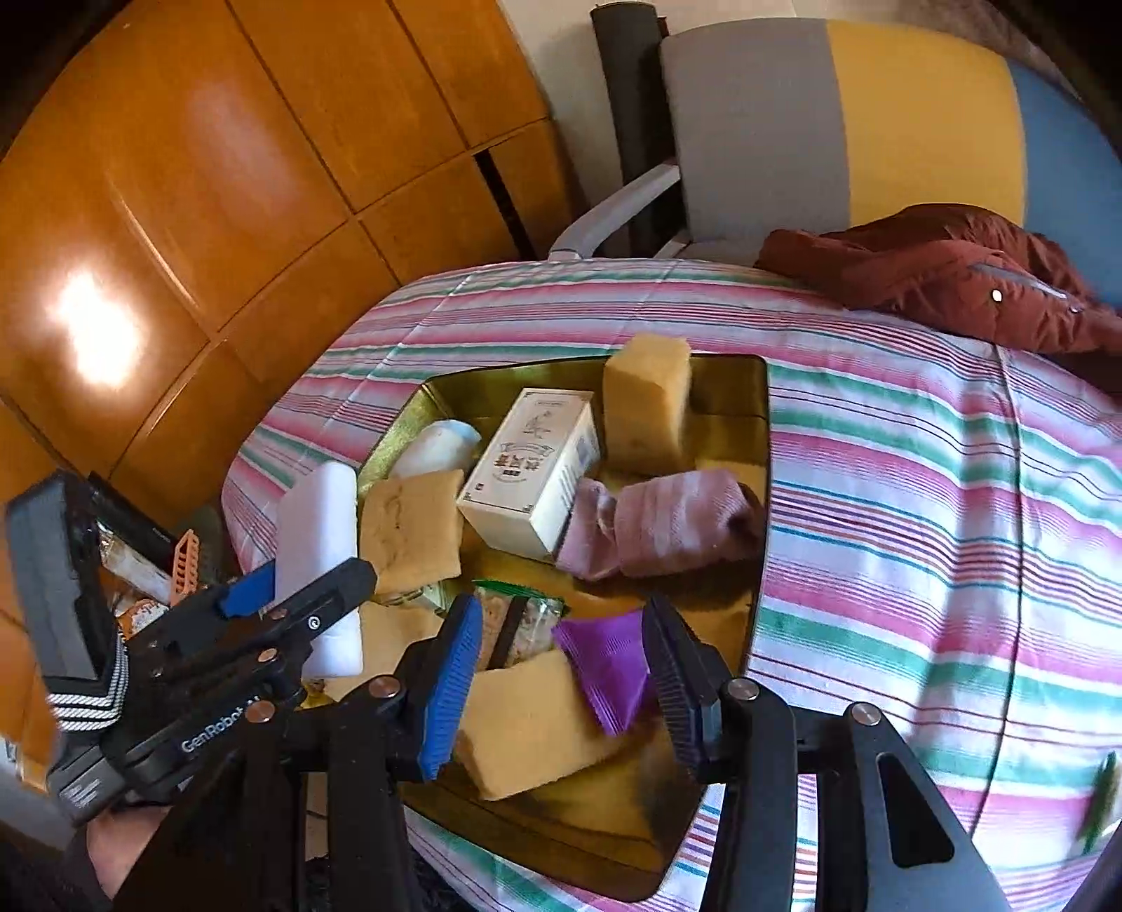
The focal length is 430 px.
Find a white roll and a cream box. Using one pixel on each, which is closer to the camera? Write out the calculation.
White roll: pixel (439, 446), depth: about 29.2 cm
Cream box: pixel (541, 471), depth: about 22.9 cm
Comparison: 22.9 < 29.2
Answer: cream box
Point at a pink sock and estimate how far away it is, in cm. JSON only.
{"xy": [667, 520], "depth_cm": 19.5}
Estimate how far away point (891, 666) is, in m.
0.149
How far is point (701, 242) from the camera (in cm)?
82.3
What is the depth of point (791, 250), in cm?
30.7
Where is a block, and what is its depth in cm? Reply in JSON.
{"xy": [316, 541], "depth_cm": 16.2}
